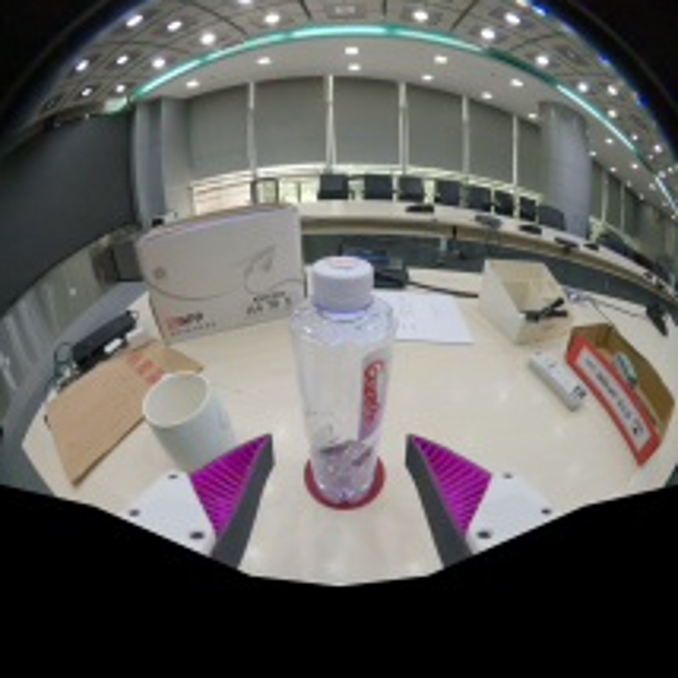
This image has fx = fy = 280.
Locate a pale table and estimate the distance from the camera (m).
(460, 394), 0.4 metres
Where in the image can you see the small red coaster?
(343, 505)
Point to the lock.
No lock in view.
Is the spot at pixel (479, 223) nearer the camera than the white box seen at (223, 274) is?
No.
